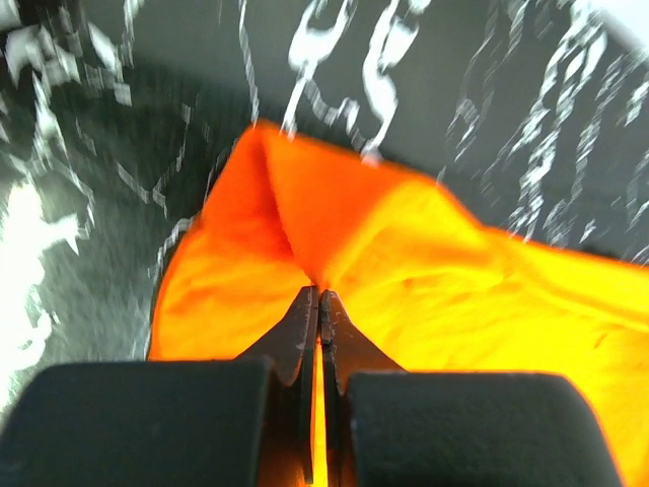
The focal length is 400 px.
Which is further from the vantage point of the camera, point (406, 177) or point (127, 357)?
point (406, 177)

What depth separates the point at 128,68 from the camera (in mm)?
160

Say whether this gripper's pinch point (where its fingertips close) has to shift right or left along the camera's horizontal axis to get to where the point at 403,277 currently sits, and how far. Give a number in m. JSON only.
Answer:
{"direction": "right", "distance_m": 0.049}

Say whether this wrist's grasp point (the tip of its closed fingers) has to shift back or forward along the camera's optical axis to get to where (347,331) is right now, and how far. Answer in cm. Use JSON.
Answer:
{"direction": "back", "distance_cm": 5.0}

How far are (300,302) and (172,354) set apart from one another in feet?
0.344

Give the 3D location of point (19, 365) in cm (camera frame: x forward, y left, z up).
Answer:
(17.2, 13.5, -5.2)

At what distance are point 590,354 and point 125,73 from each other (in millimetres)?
411

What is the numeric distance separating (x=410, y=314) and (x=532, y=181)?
126mm

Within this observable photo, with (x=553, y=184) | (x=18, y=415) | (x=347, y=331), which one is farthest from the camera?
(x=553, y=184)

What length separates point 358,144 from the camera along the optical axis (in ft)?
0.693

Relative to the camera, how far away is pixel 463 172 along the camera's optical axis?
24.5cm

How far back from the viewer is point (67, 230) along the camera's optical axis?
166 millimetres

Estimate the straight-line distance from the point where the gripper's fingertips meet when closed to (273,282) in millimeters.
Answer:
60

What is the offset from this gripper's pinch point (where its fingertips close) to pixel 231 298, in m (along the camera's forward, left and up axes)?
(0.051, 0.046, -0.007)

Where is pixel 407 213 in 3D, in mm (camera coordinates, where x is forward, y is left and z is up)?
(226, -46, 19)

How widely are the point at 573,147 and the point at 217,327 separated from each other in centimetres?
27.0

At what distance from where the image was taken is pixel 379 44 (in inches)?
7.92

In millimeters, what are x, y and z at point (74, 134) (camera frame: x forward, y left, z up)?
(159, 102, 46)

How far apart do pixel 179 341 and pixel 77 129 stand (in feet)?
0.345

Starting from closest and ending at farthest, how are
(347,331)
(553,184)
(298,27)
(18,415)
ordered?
(18,415) < (347,331) < (298,27) < (553,184)

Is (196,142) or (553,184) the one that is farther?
(553,184)

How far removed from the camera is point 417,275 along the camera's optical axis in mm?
245

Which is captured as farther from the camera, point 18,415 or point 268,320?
point 268,320

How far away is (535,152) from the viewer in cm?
26.6

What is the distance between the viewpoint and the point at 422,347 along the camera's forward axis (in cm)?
27.3

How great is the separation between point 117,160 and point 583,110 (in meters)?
0.296

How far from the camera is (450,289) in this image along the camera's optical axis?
265 millimetres
